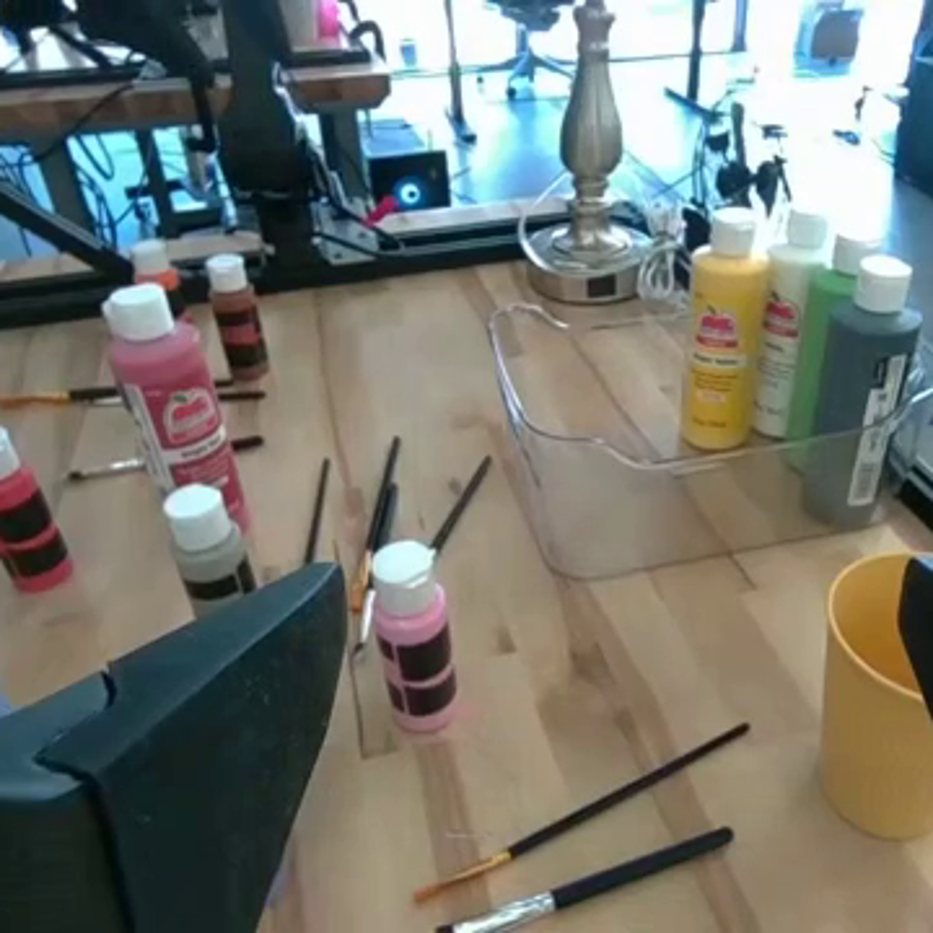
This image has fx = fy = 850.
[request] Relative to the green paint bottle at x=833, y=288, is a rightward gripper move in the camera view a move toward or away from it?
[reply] Toward.
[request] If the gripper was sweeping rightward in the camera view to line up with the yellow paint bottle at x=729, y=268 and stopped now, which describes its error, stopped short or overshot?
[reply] Stopped short.
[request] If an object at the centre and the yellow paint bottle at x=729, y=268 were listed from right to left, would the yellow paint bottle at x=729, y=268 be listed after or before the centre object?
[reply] Before.
